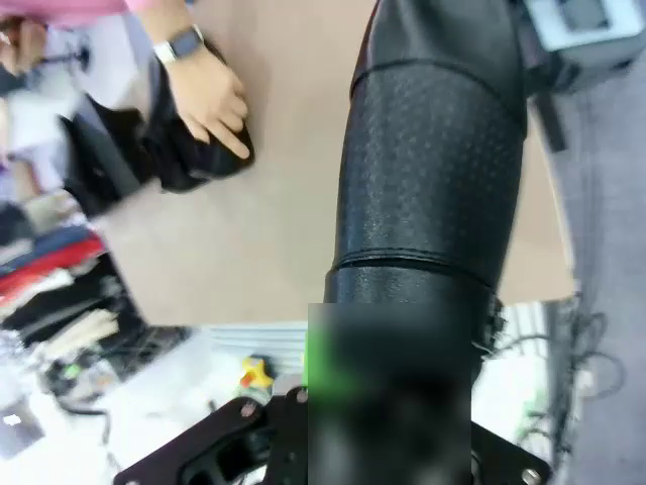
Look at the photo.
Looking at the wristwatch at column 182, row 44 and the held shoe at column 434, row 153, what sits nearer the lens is the held shoe.
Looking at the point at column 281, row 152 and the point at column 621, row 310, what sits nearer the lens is the point at column 281, row 152.
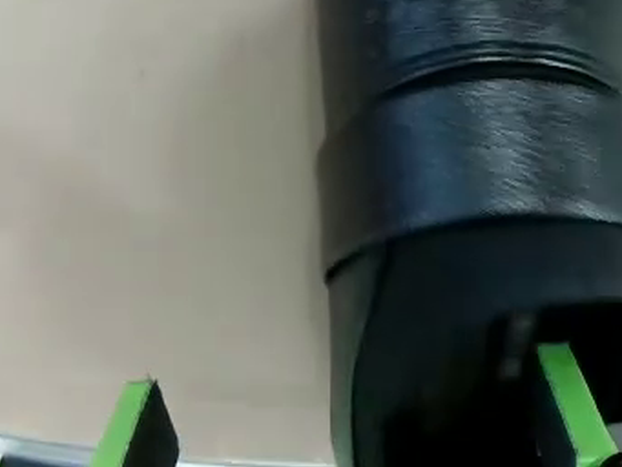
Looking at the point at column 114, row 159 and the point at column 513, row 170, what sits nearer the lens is the point at column 513, row 170.
